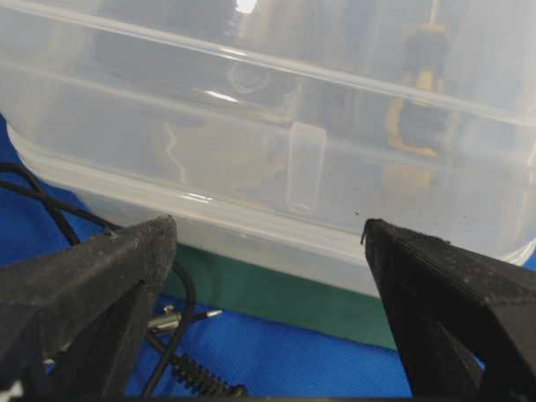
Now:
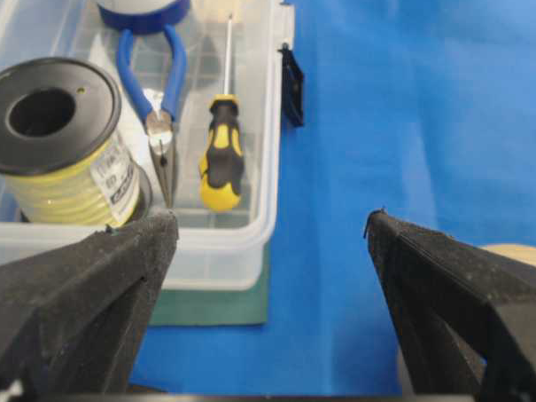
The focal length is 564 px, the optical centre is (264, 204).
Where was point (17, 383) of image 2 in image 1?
on the gripper
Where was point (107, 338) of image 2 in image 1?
on the gripper
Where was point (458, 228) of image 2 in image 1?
out of view
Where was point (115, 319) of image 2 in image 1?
on the gripper
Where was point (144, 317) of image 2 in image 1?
on the gripper
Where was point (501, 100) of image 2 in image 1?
out of view
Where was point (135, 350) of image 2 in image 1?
on the gripper
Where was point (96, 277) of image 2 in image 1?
on the gripper
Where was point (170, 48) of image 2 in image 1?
out of view
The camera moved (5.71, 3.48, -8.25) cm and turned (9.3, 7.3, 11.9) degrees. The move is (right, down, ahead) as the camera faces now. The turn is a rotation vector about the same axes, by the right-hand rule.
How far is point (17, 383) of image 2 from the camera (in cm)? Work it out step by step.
In image 1: it moves with the camera, so can't triangulate
Depth ≈ 8.6 cm
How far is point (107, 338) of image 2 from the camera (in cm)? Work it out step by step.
In image 1: it moves with the camera, so can't triangulate
Depth ≈ 13.2 cm
